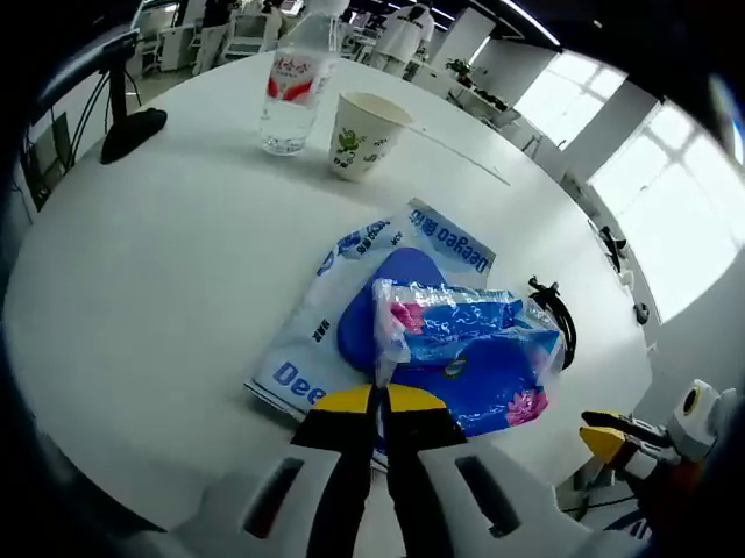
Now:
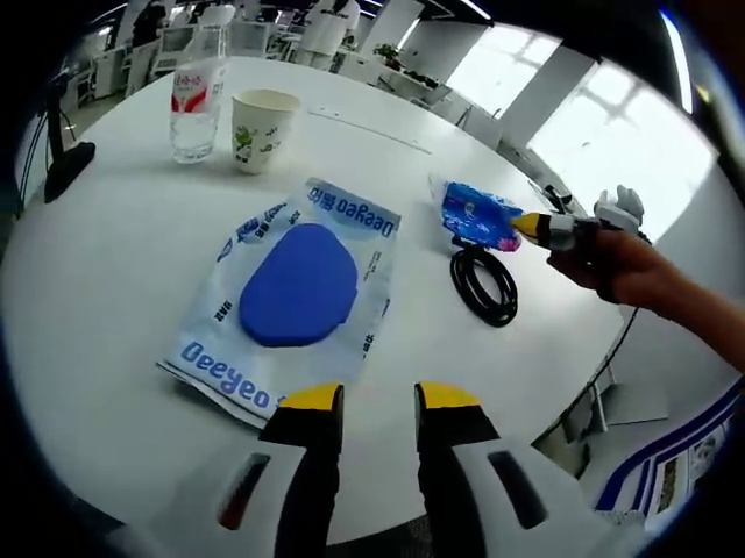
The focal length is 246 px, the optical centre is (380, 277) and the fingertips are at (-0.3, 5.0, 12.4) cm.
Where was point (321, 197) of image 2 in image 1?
[423, 221]
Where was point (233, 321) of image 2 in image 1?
[331, 344]
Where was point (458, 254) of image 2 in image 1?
[532, 296]
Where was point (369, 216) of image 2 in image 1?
[467, 250]
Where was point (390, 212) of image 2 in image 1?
[487, 249]
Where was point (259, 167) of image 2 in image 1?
[357, 176]
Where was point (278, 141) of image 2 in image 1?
[384, 152]
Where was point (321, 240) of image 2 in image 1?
[423, 267]
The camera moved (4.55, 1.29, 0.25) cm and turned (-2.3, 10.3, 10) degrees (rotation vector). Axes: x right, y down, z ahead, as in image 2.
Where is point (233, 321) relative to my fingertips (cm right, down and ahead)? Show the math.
Same point in image 1: (331, 344)
Lens distortion: too large to triangulate
Estimated depth ≈ 13.5 cm
Right of the camera ≈ -9.4 cm
Down from the camera ≈ 2.8 cm
Offset = (right, down, depth) − fingertips = (-9.4, 2.8, 13.5) − (-0.3, 5.0, 12.4) = (-9.1, -2.2, 1.1) cm
If I closed now, would that point be between the fingertips? no
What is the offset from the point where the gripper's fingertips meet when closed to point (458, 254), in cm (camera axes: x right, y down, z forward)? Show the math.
Same point in image 1: (532, 296)
Lens distortion: too large to triangulate
Estimated depth ≈ 29.5 cm
Right of the camera ≈ 9.6 cm
Down from the camera ≈ -2.9 cm
Offset = (right, down, depth) − fingertips = (9.6, -2.9, 29.5) − (-0.3, 5.0, 12.4) = (9.9, -7.9, 17.1) cm
If I closed now, would that point be between the fingertips? no
